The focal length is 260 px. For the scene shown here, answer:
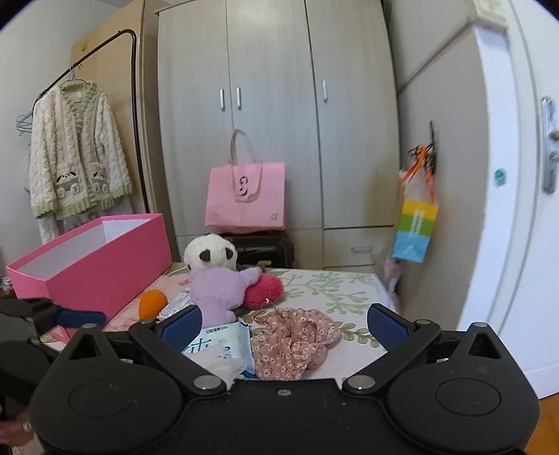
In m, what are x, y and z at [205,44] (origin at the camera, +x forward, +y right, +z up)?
(0.850, -0.344, 0.897)

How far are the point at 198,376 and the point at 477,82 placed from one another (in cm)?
62.9

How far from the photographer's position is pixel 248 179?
988 mm

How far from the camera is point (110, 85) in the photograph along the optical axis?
39.92 inches

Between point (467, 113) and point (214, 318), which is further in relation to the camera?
point (467, 113)

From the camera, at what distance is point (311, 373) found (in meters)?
0.238

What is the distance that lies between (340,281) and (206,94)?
0.982 meters

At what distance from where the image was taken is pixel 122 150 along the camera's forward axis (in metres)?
1.147

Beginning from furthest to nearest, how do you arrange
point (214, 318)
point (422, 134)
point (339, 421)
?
point (422, 134)
point (214, 318)
point (339, 421)

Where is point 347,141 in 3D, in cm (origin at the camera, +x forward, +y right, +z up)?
(98.4, 26.2, 43.4)

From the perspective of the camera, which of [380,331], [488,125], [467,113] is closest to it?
[380,331]

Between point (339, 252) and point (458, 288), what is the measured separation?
0.653m

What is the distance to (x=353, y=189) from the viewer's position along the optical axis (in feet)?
3.461

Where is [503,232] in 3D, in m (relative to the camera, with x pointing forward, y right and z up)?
(0.414, 0.477, 0.034)

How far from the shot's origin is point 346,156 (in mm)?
1007

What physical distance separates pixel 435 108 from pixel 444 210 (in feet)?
1.012

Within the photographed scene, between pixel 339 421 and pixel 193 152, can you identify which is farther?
pixel 193 152

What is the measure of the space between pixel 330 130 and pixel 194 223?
0.730 meters

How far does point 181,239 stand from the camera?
3.915ft

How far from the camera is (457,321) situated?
1.766 ft

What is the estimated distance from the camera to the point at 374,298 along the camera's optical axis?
0.353 meters

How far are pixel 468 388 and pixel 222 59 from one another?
1224 millimetres
